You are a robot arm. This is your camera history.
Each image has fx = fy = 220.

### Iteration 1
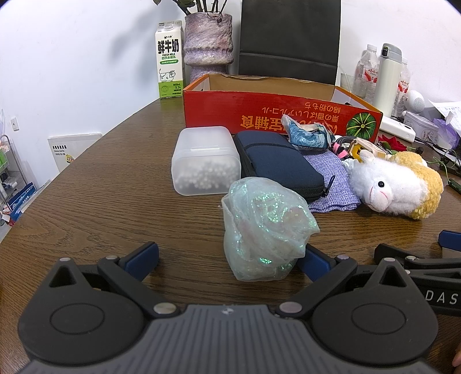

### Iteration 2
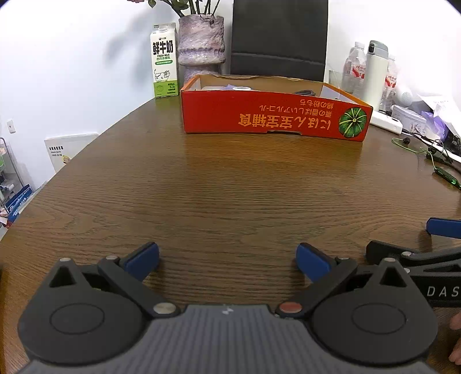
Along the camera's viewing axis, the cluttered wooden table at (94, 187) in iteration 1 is 21.9 centimeters out.
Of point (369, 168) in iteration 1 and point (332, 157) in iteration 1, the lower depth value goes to point (369, 168) in iteration 1.
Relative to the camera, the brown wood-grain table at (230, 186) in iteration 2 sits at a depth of 22.2 centimeters.
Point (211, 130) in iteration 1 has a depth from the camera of 23.3 centimeters.
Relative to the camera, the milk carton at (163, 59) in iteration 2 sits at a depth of 50.2 centimeters.
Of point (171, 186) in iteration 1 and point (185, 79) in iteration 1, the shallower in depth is point (171, 186) in iteration 1.
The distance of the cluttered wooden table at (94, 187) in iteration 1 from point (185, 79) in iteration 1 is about 45.4 centimeters.
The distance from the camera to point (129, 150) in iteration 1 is 29.1 centimeters.
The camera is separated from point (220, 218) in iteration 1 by 18.5 centimeters.
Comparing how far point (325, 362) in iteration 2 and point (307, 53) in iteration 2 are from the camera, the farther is point (307, 53) in iteration 2.
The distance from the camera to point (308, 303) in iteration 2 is 6.0 centimeters.
